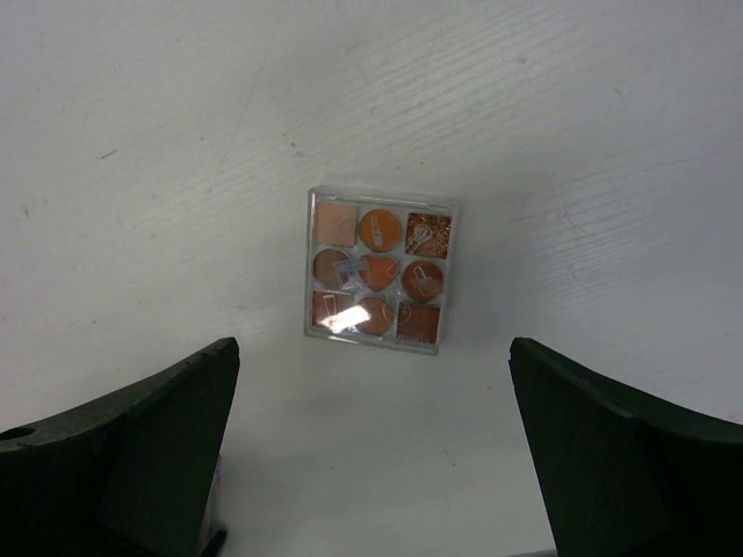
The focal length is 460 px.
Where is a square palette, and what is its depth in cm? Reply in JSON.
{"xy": [377, 246], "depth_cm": 20.2}
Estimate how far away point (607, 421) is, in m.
0.087
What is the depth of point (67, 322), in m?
0.255
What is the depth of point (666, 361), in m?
0.198
